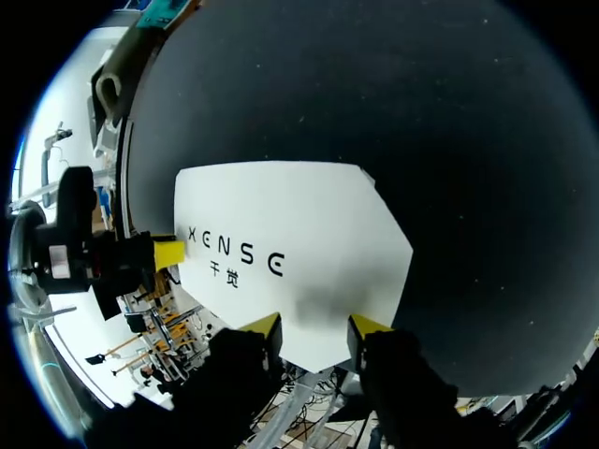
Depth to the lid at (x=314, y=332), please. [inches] 5.1 inches
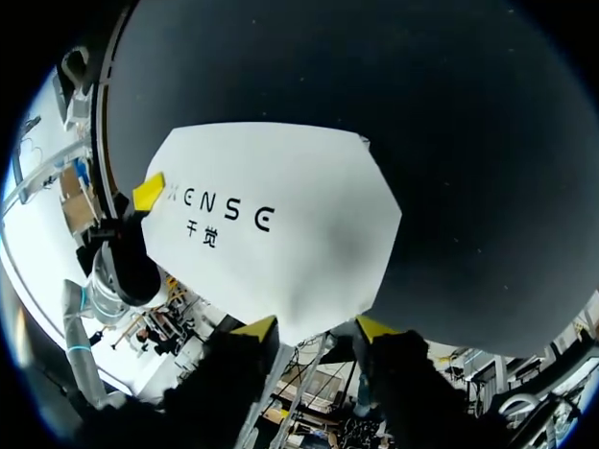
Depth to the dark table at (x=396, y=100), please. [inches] 4.5 inches
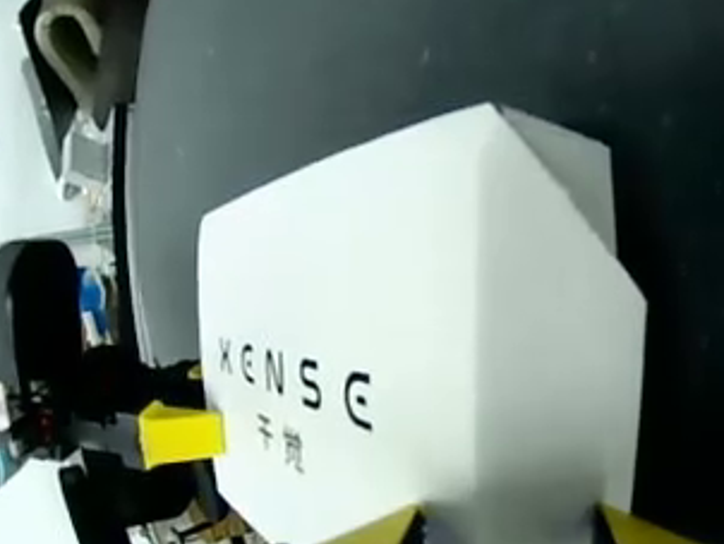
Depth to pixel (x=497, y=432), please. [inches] 3.7 inches
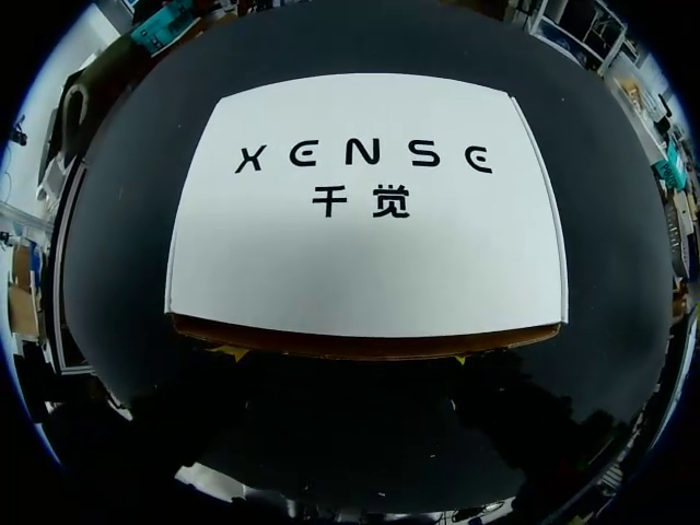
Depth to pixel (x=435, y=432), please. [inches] 3.9 inches
